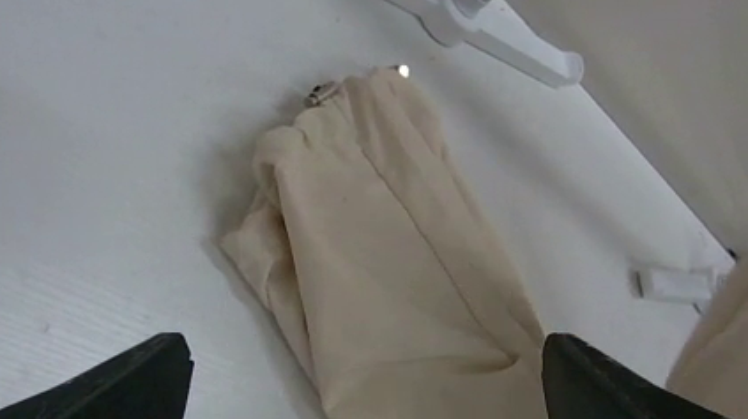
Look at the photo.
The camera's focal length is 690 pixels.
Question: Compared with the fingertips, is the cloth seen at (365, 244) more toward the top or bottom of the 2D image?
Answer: top

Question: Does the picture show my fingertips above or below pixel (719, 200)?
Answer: below

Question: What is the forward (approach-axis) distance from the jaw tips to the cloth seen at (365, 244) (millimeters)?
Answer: 196 mm

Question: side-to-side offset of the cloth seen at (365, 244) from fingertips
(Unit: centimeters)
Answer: left: 1.6 cm

